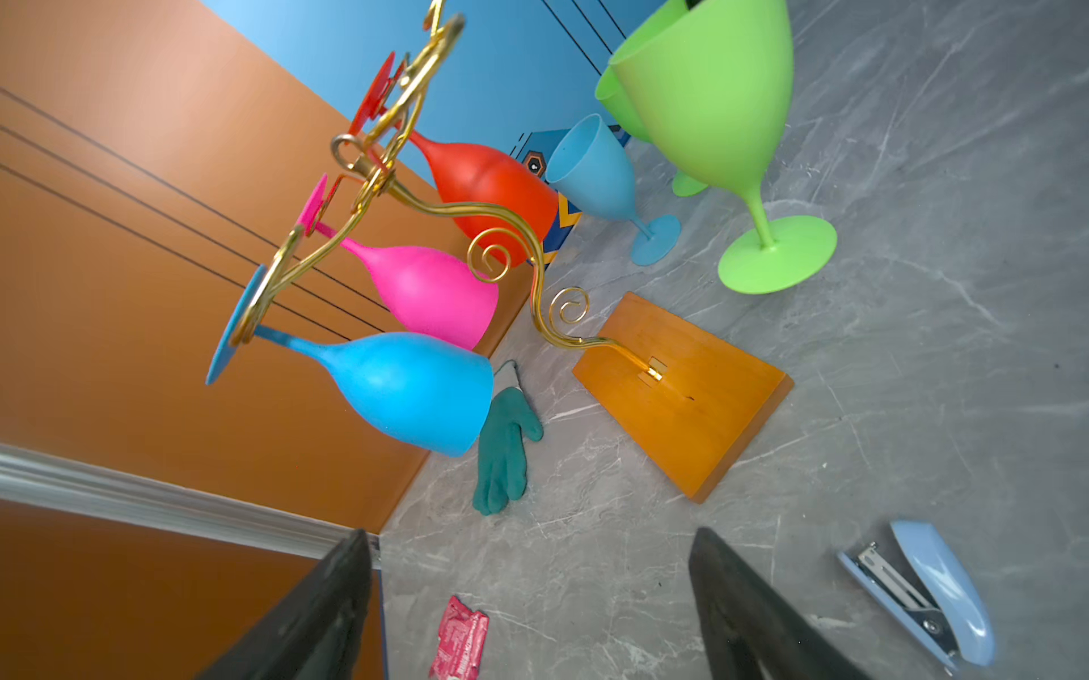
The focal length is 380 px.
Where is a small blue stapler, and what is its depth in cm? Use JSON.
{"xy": [947, 621], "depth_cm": 18.7}
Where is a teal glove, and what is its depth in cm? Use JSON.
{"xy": [512, 419], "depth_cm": 53.9}
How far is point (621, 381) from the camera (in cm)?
41.6
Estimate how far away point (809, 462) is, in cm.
27.5
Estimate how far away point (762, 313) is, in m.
0.351
